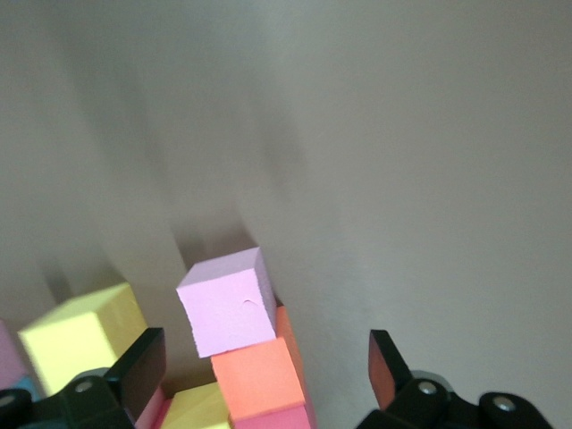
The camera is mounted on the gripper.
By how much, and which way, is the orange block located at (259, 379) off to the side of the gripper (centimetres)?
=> Close to 1.2 cm to the left.
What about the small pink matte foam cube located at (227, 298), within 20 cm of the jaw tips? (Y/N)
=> Y
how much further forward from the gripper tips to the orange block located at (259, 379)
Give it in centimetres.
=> About 9.2 cm along the axis.
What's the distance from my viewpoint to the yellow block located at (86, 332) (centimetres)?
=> Looks like 25.8 cm.
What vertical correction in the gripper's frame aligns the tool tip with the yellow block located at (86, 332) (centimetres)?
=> You'd move 3.2 cm down.
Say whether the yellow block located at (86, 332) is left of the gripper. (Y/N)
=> Y
